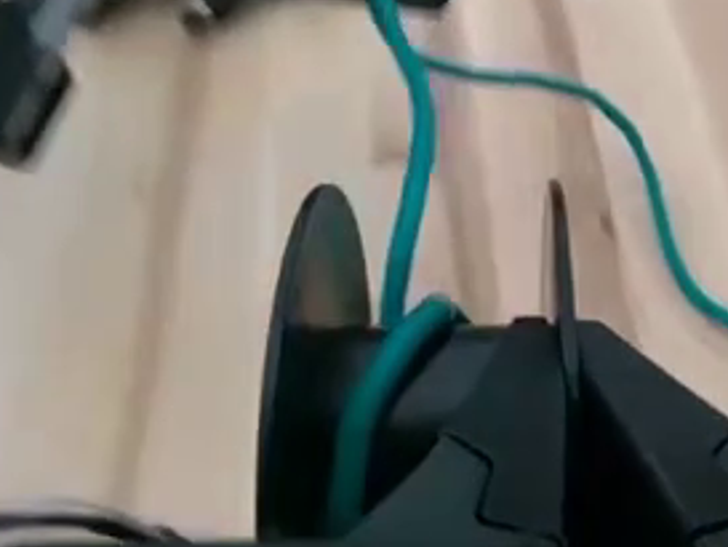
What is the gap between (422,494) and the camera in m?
0.064

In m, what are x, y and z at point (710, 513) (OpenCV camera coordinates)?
(0.025, 0.017, 0.060)

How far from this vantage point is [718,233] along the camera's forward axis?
0.293 metres

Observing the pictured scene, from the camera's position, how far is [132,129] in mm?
374

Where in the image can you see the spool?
[326,318]

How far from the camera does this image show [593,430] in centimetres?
8.1

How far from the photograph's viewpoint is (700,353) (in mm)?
271

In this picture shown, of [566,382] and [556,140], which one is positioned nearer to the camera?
[566,382]

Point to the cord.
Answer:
(398,348)

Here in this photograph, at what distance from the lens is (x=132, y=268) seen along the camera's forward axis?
0.336m

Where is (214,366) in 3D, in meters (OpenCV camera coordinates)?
(-0.050, 0.031, 0.306)

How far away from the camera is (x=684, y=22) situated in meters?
0.347

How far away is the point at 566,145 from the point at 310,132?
104 mm

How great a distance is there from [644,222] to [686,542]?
0.846 ft

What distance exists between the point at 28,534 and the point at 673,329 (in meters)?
0.216

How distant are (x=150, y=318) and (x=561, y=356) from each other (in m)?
0.251

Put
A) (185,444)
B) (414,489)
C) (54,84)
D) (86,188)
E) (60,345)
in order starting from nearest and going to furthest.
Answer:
(414,489) < (54,84) < (185,444) < (60,345) < (86,188)

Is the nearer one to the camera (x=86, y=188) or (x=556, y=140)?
(x=556, y=140)

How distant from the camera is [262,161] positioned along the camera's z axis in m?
0.351
